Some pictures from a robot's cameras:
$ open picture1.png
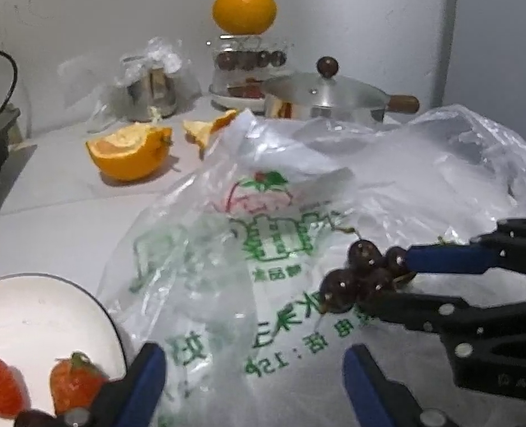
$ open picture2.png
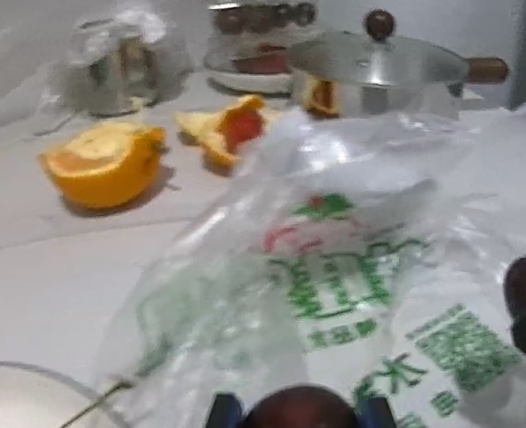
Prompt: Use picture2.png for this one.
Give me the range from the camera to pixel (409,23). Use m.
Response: 0.736 metres

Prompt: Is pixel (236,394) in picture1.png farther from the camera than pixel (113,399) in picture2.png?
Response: no

